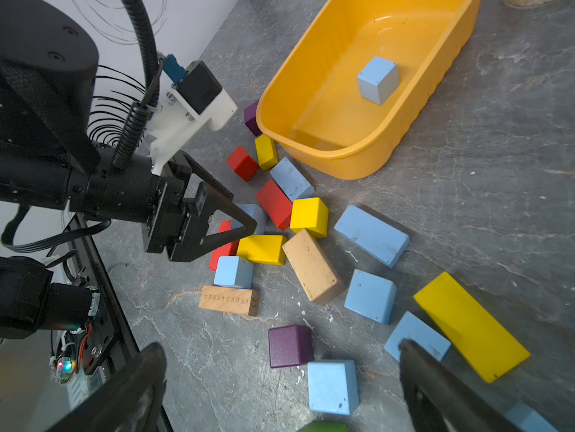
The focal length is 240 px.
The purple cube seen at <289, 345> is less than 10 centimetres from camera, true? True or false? False.
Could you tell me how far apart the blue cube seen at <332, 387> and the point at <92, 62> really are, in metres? Around 0.244 metres.
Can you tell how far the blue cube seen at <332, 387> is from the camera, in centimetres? That's 17.7 centimetres.
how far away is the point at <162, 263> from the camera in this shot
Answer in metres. Looks like 0.365 metres.
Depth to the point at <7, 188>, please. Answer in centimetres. Somewhere near 15.1 centimetres.
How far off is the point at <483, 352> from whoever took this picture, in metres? Around 0.158 metres.
